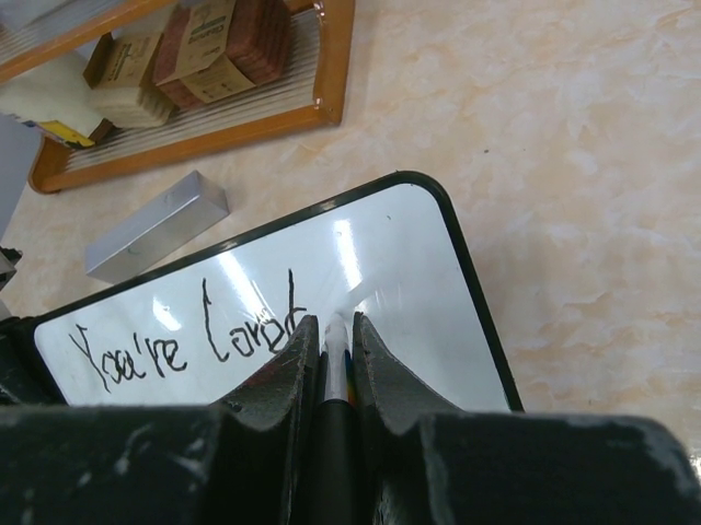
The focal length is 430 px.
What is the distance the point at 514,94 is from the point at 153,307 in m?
0.317

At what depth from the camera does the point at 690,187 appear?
0.272 m

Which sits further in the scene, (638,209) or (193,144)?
(193,144)

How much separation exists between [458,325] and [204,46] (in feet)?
1.352

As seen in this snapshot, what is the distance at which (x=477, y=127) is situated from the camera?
35.7 centimetres

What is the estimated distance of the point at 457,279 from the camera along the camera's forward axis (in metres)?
0.197

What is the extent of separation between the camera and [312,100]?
399 millimetres

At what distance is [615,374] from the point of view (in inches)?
10.07

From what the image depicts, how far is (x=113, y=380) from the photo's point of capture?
27.9cm

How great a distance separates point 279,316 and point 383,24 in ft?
1.197

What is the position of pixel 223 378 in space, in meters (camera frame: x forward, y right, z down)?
(0.252, -0.074, 0.066)

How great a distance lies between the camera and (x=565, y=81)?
0.335 metres

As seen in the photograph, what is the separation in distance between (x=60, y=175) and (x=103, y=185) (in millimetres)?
74

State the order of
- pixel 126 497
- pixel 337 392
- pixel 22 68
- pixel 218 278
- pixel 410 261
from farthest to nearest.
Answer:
pixel 22 68
pixel 218 278
pixel 410 261
pixel 337 392
pixel 126 497

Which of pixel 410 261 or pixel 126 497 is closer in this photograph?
pixel 126 497

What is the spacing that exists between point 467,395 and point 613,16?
32.7 centimetres

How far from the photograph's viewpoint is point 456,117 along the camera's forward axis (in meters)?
0.370

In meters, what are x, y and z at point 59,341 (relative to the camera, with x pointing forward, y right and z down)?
(0.284, -0.195, 0.051)

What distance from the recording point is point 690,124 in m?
0.285

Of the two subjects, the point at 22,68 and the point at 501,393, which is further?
the point at 22,68

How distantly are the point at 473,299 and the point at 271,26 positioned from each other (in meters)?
0.387

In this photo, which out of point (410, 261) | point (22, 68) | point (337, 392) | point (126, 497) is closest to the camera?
point (126, 497)

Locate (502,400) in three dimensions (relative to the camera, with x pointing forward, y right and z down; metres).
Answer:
(0.206, 0.073, 0.065)
